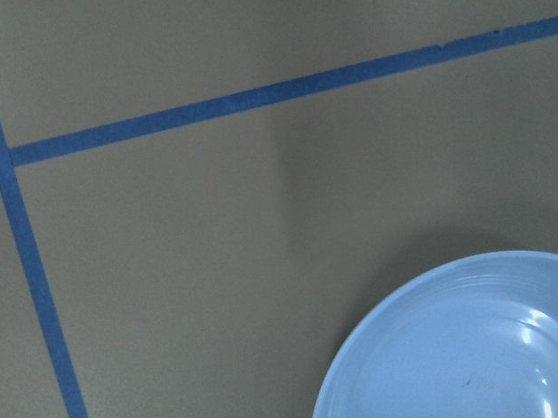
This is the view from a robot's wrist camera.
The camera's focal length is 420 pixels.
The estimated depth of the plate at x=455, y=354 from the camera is 0.23 m.
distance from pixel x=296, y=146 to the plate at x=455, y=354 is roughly 0.14 m
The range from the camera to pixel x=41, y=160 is 0.21 m.
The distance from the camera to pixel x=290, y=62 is 0.21 m.
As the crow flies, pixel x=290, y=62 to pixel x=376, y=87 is 0.05 m.
